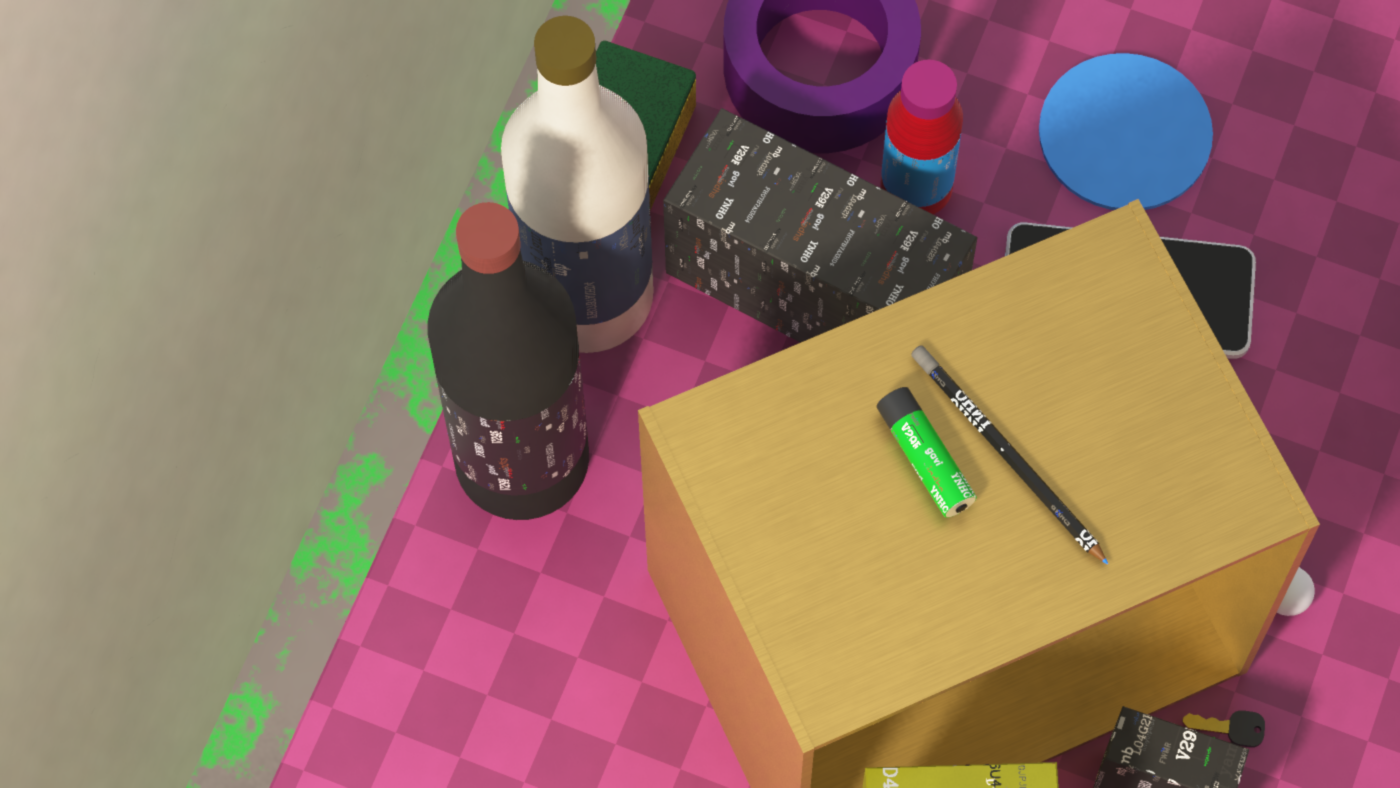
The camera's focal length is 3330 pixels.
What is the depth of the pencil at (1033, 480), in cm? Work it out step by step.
Real span ≈ 14.1 cm
Edge pixels: (915, 348), (1107, 563)
Span in pixels = sqrt((1107 - 915)^2 + (563 - 348)^2) = 288 px
Distance = focal length * real span / span in pixels = 3330 * 14.1 / 288 = 163.0 cm
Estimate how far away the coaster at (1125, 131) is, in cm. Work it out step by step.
Real span ≈ 10.1 cm
Edge pixels: (1039, 131), (1212, 131)
Span in pixels = 1212 - 1039 = 173 px
Distance = focal length * real span / span in pixels = 3330 * 10.1 / 173 = 194.4 cm
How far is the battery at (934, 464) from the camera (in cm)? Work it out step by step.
Real span ≈ 6.8 cm
Edge pixels: (889, 393), (963, 510)
Span in pixels = sqrt((963 - 889)^2 + (510 - 393)^2) = 138 px
Distance = focal length * real span / span in pixels = 3330 * 6.8 / 138 = 164.1 cm
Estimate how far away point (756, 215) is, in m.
1.818
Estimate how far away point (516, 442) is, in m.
1.747
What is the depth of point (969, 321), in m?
1.642
